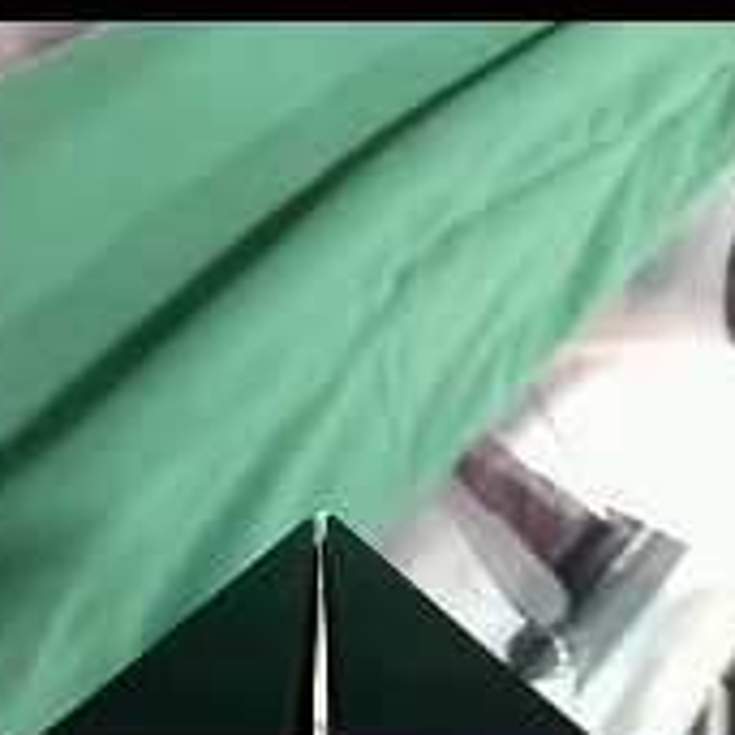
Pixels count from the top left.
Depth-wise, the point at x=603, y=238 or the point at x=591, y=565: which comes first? The point at x=603, y=238.
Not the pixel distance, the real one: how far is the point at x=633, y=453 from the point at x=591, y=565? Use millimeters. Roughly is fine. 61 millimeters.
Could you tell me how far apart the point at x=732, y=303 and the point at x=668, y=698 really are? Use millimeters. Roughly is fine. 254 millimeters.
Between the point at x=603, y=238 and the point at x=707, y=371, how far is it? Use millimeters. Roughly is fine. 179 millimeters.
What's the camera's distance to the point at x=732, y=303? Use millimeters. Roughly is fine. 579 millimeters.
